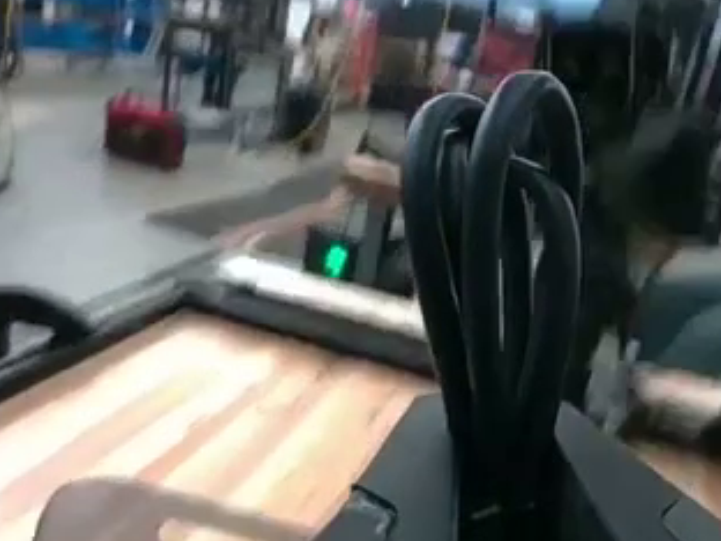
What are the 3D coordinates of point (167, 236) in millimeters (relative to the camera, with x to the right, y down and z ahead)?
(-895, -153, 3661)

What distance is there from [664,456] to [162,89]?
5438mm

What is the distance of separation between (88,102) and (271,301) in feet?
17.813

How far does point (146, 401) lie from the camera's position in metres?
0.573

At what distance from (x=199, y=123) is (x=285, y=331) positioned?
202.44 inches

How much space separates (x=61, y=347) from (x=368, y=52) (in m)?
4.833

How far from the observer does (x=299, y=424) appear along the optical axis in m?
0.574

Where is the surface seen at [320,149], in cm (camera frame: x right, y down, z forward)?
(-27.2, -85.9, 546.7)

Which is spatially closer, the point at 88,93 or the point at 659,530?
the point at 659,530

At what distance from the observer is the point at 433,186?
3.49 inches

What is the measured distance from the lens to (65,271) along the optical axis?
10.019 ft

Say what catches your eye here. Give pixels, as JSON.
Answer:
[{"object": "black cable", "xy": [500, 236]}]

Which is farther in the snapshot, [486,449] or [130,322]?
[130,322]

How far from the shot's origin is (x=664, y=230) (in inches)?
14.68

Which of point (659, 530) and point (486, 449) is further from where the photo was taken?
point (486, 449)

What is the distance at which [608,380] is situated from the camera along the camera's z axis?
0.636 m

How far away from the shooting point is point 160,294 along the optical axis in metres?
0.728

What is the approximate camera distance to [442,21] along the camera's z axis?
4969 millimetres
